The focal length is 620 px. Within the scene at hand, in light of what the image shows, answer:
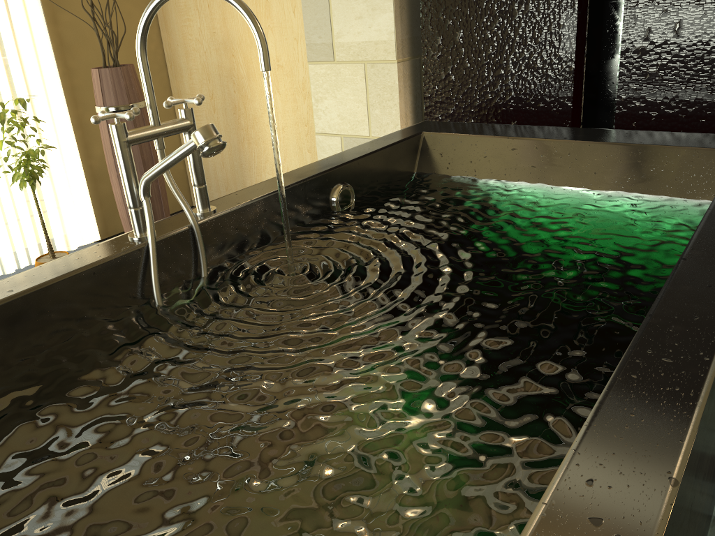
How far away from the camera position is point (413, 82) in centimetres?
256

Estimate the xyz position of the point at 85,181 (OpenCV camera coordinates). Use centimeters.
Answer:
(-149, -43, 340)

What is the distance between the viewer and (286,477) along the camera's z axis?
0.74 meters

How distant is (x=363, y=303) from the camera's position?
113 cm

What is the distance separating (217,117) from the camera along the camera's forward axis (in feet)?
11.9

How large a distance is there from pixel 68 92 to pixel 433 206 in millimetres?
2499

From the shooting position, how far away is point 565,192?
1.66m

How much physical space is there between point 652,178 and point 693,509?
104 centimetres

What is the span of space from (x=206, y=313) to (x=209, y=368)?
0.21 metres

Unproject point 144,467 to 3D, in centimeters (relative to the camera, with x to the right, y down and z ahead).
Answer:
(-27, 26, 77)

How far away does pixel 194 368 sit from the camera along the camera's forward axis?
0.97 metres

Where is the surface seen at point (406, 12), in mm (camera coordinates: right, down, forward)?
(190, -967, 2429)

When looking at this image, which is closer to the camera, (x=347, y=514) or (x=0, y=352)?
(x=347, y=514)

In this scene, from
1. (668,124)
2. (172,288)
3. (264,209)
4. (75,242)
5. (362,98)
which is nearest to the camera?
(172,288)

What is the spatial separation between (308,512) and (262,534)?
54 millimetres

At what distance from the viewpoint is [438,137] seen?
195 cm

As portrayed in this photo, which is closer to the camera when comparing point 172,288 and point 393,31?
point 172,288

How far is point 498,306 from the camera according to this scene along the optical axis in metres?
1.10

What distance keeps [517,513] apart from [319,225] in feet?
3.30

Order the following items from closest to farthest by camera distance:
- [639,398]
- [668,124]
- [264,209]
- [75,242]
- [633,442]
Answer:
[633,442]
[639,398]
[264,209]
[668,124]
[75,242]

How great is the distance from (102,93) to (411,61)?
1335 mm

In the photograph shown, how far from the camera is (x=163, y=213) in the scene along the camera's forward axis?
293 centimetres

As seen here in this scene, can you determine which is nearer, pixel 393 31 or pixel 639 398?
pixel 639 398
